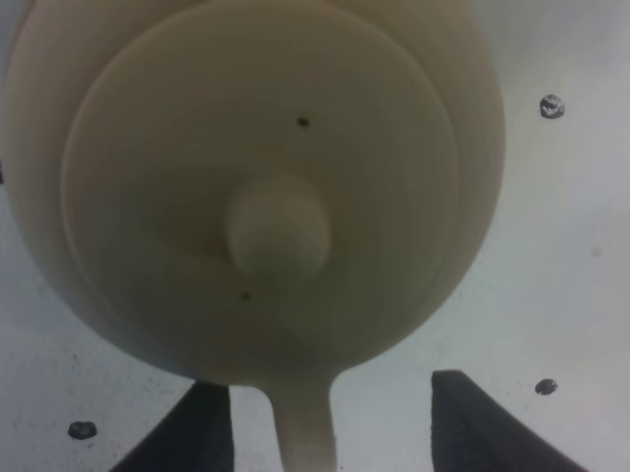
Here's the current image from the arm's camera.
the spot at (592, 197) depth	16.9 centimetres
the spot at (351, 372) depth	17.4 centimetres
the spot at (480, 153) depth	15.9 centimetres
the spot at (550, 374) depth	18.5 centimetres
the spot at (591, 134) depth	16.4 centimetres
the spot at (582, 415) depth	19.1 centimetres
